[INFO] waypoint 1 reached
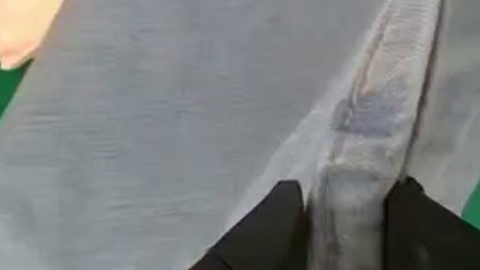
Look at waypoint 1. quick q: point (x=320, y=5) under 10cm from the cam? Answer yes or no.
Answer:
No
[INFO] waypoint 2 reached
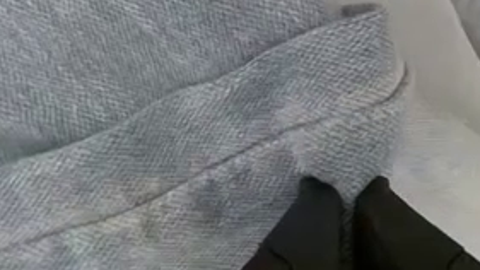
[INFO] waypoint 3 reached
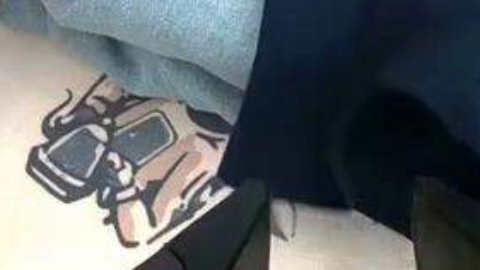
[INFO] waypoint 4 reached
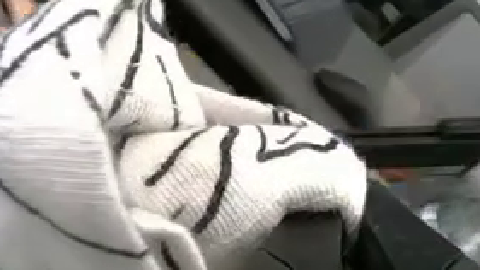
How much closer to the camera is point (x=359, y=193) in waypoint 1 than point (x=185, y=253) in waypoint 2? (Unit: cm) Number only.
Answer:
2.4
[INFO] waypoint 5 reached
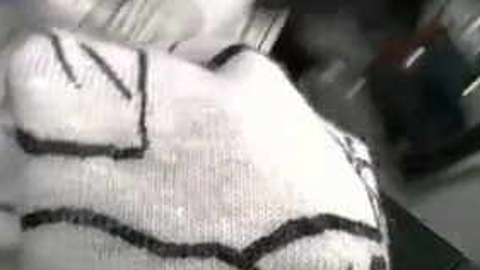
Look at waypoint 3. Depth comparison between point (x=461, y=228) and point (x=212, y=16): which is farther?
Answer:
point (x=212, y=16)
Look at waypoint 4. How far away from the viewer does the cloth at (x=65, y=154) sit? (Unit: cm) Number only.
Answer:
8.8
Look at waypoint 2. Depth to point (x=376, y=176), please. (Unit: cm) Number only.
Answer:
10.3
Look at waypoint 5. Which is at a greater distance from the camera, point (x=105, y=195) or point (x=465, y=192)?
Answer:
point (x=465, y=192)
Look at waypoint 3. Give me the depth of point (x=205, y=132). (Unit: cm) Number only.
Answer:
20.0
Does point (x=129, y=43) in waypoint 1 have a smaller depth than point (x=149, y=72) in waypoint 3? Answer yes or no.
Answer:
No
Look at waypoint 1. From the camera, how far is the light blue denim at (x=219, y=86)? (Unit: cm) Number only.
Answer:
28.5
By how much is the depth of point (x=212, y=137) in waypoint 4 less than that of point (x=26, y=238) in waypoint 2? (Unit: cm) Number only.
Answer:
3.0
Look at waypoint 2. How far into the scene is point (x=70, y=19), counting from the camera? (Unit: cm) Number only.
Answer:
12.5
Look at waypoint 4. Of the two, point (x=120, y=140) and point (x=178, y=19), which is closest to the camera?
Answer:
point (x=120, y=140)
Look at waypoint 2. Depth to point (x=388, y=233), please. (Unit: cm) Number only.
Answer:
7.9
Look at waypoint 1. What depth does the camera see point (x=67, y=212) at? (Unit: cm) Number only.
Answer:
28.8
